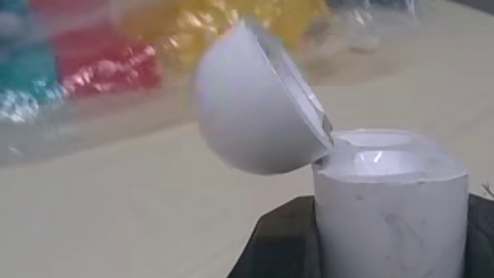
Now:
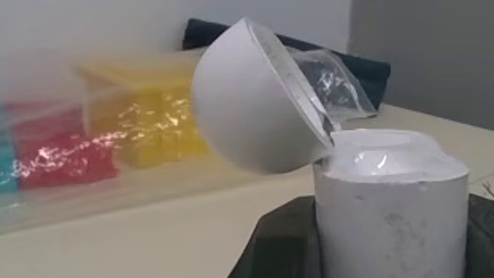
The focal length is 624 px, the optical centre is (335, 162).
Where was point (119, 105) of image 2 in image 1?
[162, 9]
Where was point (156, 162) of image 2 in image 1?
hidden
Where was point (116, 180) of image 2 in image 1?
[164, 93]
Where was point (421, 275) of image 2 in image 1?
moved
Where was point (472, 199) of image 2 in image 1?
on the gripper
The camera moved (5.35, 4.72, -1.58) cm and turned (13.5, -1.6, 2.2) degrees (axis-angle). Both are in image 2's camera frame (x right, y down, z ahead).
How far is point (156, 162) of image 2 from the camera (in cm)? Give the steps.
Same point in image 1: hidden, so can't triangulate
Estimated depth ≈ 48.7 cm
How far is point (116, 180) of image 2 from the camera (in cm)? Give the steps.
Same point in image 1: (164, 93)
Lens distortion: small
Without the rotation = (164, 93) rotated by (-13.5, 1.6, -2.2) degrees = (183, 247)
Parallax in x = 183 − 116 = 67 px
Pixels from centre = 183 − 335 = -152 px
Depth = (focal length × move right − pixels from centre × move ahead) ÷ parallax = (624 × 5.35 − (-152) × (-1.58)) ÷ 67 = (3338.4 − 240.16) ÷ 67 = 3098.24 ÷ 67 = 46.2 cm
